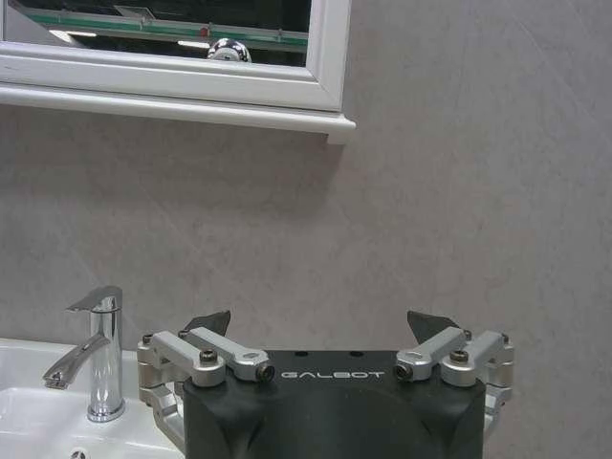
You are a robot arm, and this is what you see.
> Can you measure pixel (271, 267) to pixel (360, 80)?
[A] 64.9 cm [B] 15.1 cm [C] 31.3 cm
C
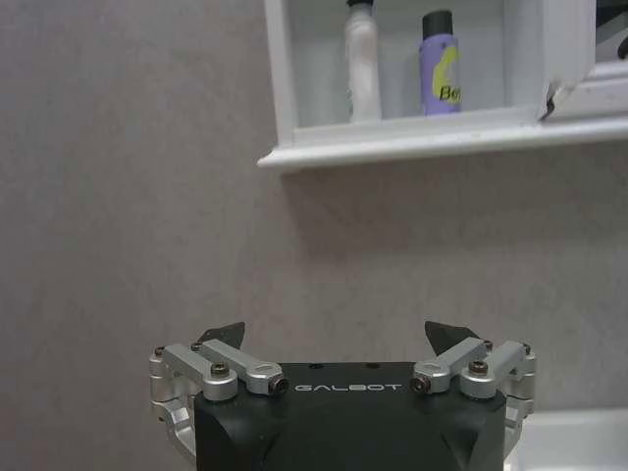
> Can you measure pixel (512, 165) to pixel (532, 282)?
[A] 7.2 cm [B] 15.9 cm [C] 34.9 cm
B
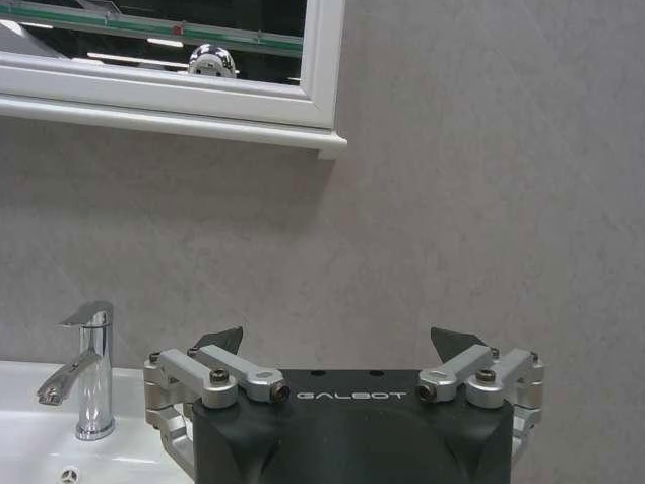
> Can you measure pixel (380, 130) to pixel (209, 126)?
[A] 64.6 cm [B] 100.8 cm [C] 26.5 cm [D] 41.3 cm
C
